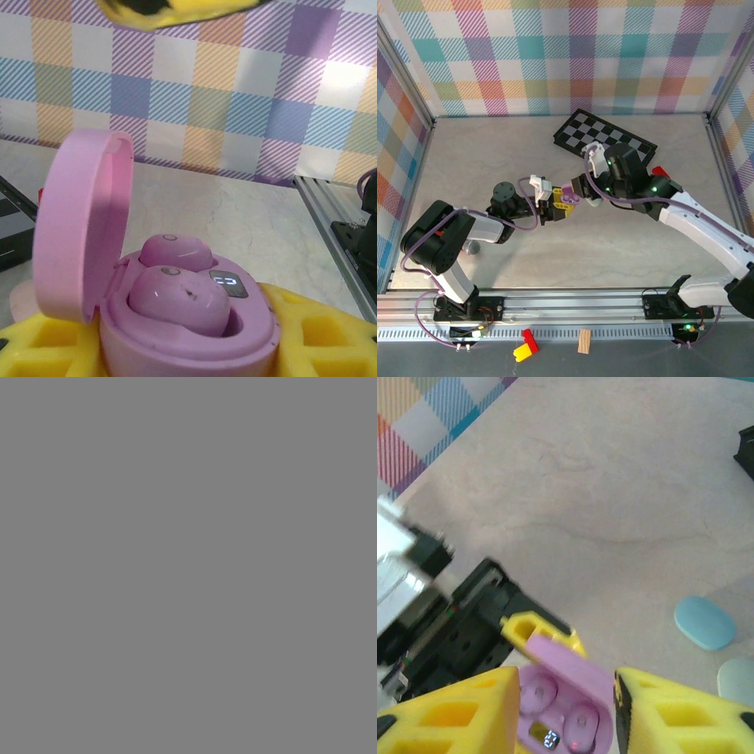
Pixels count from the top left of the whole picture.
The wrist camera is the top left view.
Distance (pixel (227, 224), the pink charging case near (190, 341)): 42.9cm.
the pink charging case near (190, 341) camera depth: 5.2cm.
farther object (pixel (9, 236) | pixel (286, 134)): Pixel (286, 134).
pixel (280, 148) compared to pixel (227, 224), nearer: Pixel (227, 224).
range to pixel (57, 211): 4.7cm.
